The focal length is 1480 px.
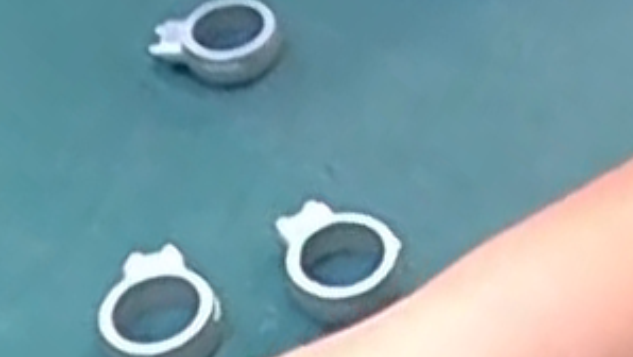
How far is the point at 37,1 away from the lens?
437 mm

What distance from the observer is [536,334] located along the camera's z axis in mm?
204

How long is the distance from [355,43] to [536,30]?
1.95 inches

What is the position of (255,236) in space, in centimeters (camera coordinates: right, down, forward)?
(-1.4, 1.4, 36.0)

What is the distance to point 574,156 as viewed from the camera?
14.48 inches

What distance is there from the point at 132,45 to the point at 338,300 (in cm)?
11.9

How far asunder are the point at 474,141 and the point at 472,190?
0.056 feet

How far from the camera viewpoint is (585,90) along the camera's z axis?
15.10 inches

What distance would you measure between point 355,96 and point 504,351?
19.2cm

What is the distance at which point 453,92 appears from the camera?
0.388 metres

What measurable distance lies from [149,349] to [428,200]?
76 millimetres

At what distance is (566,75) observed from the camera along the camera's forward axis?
38.8 centimetres

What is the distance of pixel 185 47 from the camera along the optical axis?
0.399 m

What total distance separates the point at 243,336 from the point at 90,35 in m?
0.122

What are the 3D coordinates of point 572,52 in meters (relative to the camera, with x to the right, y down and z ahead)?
(0.069, -0.034, 0.393)

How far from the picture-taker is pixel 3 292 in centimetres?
36.1

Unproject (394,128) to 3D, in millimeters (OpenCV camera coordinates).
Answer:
(20, -13, 379)

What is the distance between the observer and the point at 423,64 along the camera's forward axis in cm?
39.6
